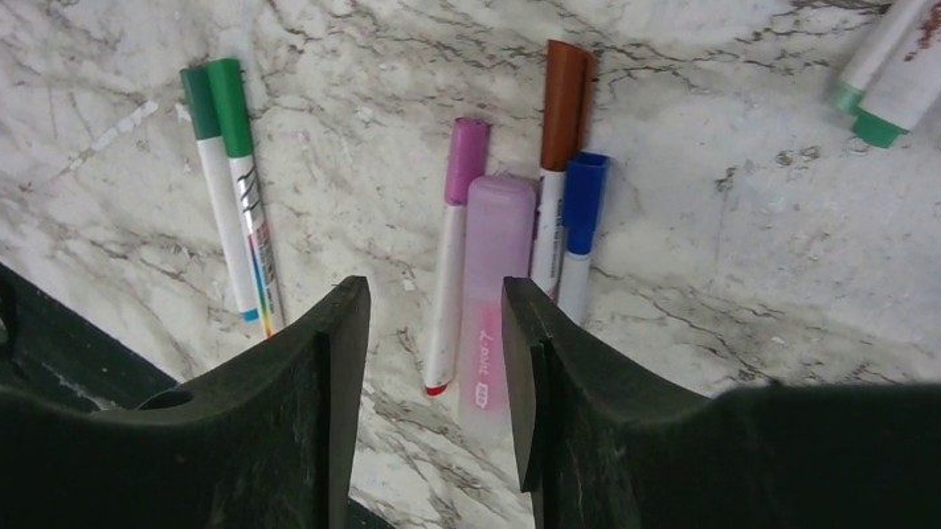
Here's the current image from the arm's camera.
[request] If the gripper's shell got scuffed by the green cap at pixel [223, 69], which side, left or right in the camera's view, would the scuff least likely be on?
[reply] Right.
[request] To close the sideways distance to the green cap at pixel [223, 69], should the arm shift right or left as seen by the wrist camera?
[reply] Left.
